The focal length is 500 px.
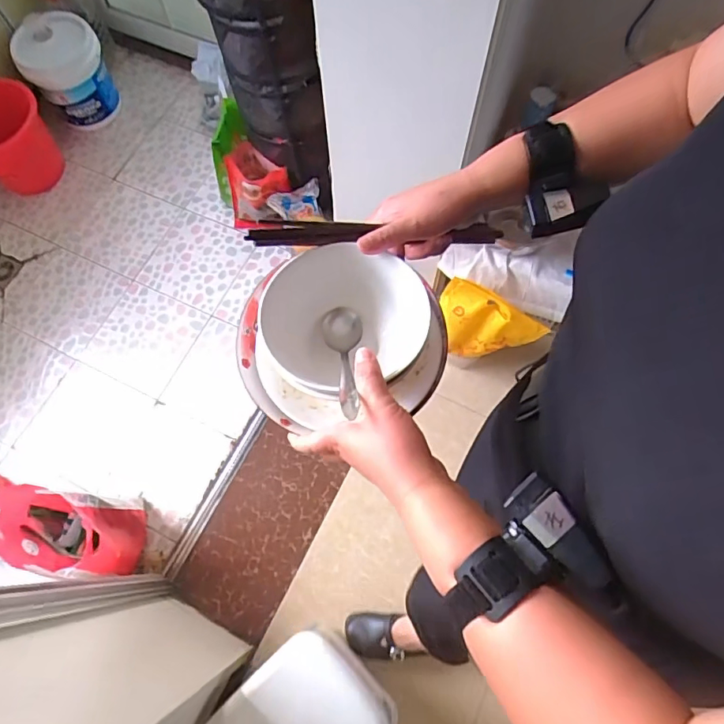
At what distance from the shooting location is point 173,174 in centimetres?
178.5

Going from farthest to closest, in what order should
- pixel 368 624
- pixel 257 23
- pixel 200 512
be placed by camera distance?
pixel 200 512, pixel 368 624, pixel 257 23

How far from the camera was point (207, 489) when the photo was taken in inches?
55.39

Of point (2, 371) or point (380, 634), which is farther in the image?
point (2, 371)

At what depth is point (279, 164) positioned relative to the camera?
1451 millimetres

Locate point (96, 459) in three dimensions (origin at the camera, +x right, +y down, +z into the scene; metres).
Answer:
(-0.782, 0.286, 1.462)

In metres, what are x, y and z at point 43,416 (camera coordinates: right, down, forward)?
(-0.965, 0.164, 1.494)

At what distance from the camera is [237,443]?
1.414 m

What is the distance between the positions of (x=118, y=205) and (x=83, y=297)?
36.3 centimetres

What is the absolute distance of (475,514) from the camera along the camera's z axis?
334mm

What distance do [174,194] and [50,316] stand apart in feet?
1.935

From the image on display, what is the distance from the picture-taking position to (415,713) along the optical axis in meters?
1.153

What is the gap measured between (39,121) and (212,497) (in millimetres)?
1349

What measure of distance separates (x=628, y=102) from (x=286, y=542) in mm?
1185

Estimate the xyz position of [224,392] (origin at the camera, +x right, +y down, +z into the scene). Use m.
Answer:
(-0.415, 0.090, 1.509)

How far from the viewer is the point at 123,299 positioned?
1623mm

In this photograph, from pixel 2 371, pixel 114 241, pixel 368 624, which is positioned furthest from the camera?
pixel 114 241

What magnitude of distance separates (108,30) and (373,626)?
7.265 ft

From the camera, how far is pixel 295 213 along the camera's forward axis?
1.586 m

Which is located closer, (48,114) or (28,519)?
(28,519)

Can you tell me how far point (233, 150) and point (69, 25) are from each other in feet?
2.589

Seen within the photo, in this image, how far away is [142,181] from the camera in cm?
178.7
